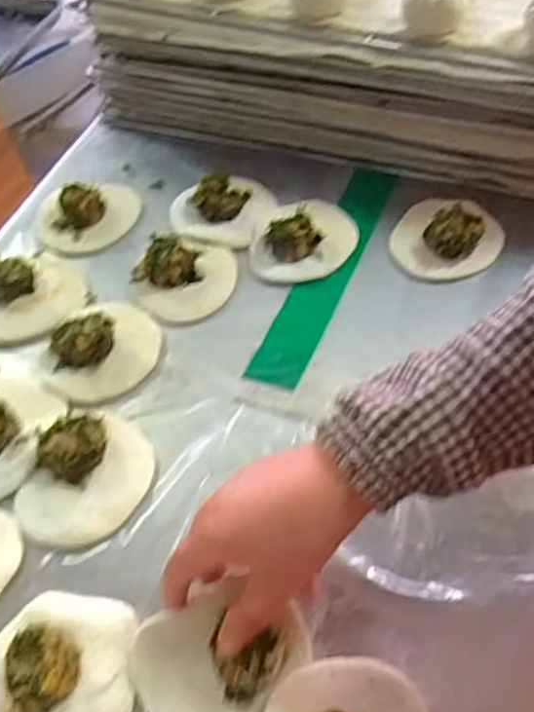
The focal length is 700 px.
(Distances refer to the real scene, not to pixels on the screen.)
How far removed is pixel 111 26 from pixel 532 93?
392 mm

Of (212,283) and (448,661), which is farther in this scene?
(212,283)

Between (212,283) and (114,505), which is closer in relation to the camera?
(114,505)

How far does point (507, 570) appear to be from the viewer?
1.424 ft

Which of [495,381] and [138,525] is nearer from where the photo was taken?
[495,381]

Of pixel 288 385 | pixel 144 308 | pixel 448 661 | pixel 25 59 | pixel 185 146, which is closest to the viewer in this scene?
pixel 448 661

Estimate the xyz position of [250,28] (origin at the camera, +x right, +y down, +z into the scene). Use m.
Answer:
(-0.014, -0.294, 0.617)

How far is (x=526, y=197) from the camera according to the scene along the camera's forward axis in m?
0.638

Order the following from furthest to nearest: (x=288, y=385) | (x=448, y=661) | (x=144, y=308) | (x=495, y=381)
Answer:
(x=144, y=308) > (x=288, y=385) > (x=448, y=661) > (x=495, y=381)

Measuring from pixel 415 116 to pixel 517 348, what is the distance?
34.0 cm

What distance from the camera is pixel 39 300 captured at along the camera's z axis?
1.971 feet

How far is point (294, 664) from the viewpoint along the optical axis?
1.360 ft

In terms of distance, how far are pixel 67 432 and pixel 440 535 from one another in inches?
10.30

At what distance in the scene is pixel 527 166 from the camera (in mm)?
614

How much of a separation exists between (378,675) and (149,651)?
0.132m

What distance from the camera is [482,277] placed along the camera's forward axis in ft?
1.924

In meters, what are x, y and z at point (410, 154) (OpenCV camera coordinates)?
(0.138, -0.193, 0.656)

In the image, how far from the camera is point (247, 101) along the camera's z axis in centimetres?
67.4

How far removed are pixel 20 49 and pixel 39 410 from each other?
1.521 m

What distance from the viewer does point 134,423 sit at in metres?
0.526

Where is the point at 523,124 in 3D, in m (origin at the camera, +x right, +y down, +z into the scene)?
(0.222, -0.200, 0.585)

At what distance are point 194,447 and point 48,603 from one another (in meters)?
0.134

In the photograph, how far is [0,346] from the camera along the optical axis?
1.915 ft
